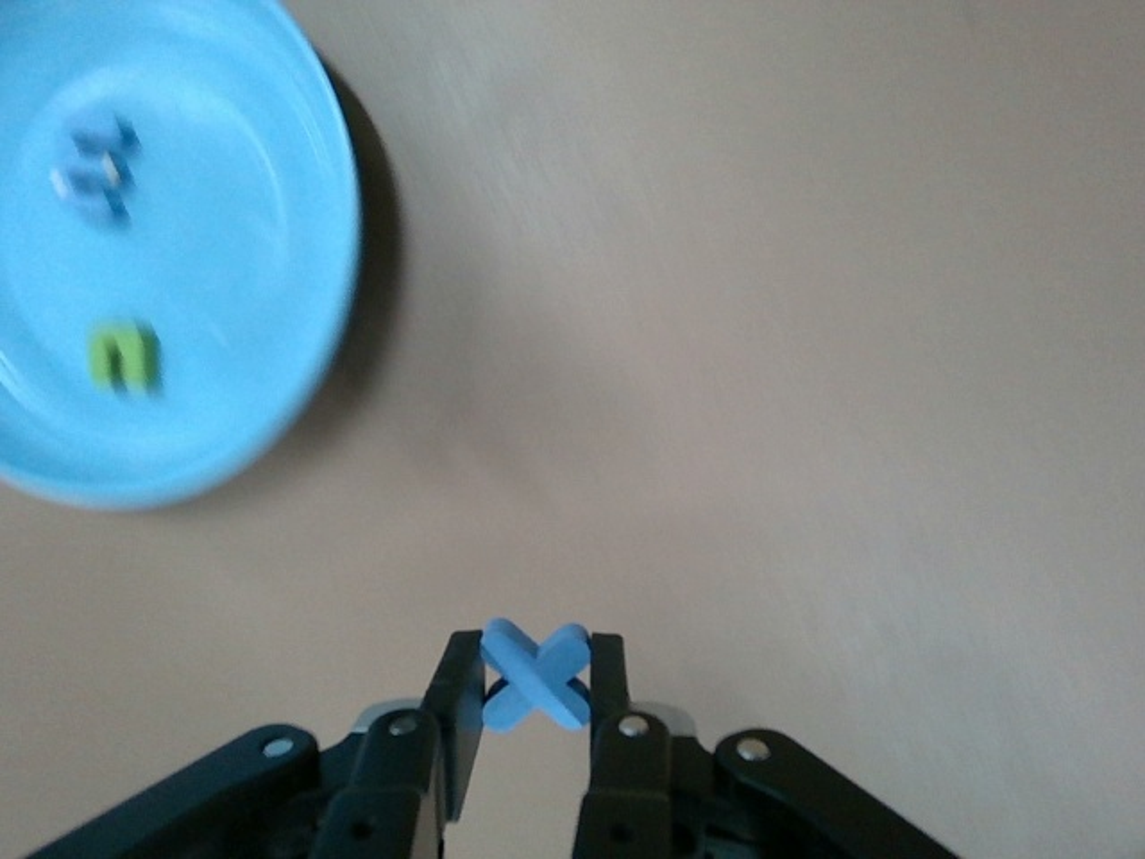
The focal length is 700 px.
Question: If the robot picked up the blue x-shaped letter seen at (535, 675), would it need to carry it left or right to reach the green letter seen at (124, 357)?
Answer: left

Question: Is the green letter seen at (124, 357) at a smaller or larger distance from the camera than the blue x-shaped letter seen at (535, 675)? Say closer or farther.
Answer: farther

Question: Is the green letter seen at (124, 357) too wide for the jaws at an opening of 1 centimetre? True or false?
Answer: true

